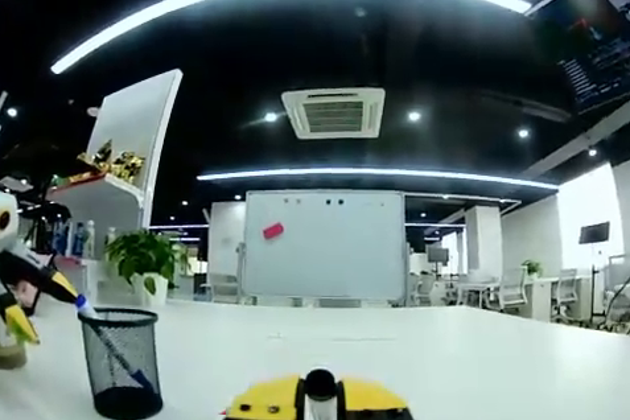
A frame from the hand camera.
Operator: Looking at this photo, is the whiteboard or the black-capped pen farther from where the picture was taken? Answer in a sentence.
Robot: The whiteboard sits farther back.
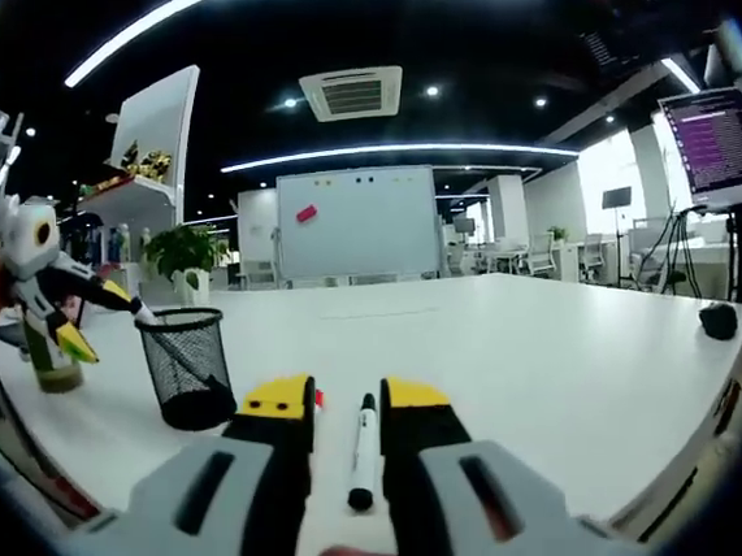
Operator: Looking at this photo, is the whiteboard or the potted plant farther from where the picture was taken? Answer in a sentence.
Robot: The whiteboard sits farther back.
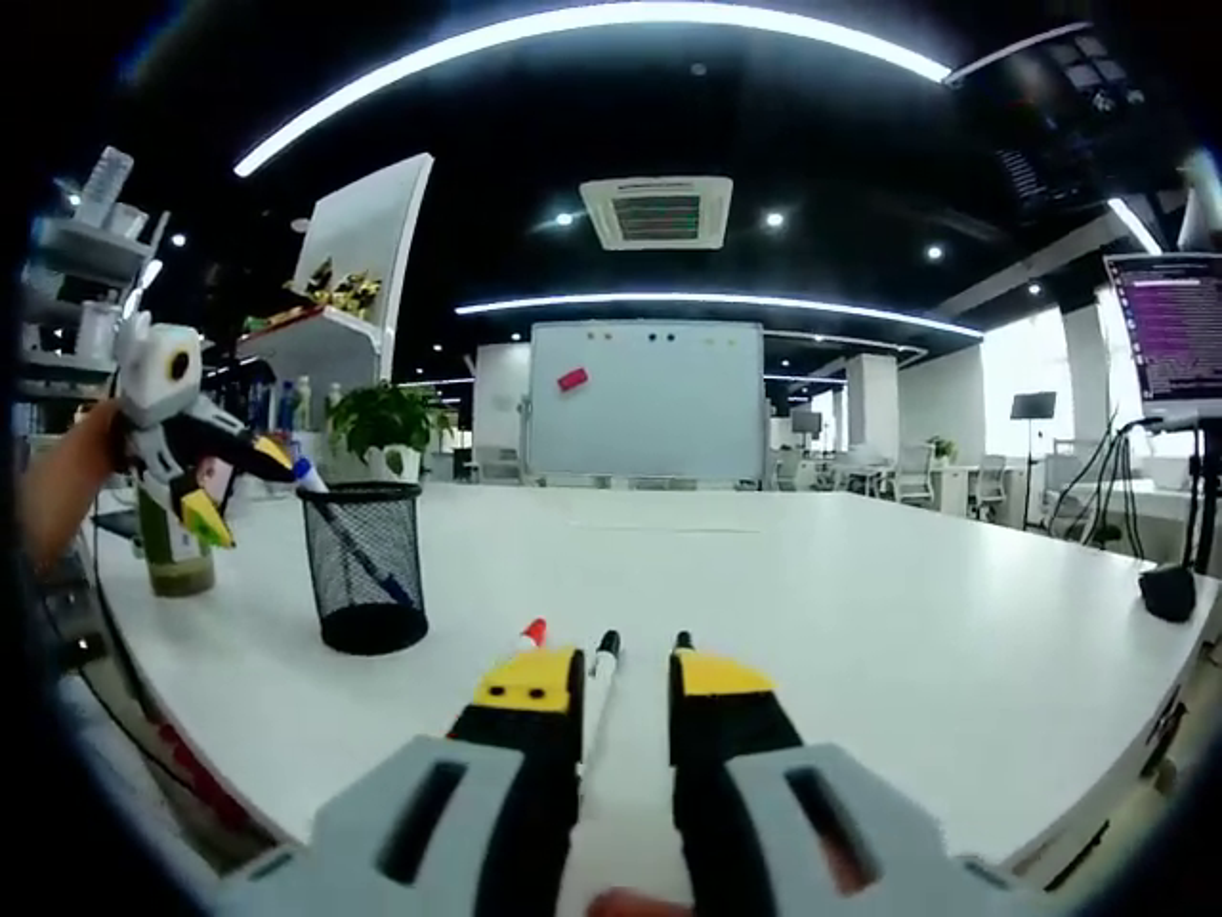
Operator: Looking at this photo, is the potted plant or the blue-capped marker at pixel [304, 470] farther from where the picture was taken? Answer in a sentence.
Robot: The potted plant sits farther back.
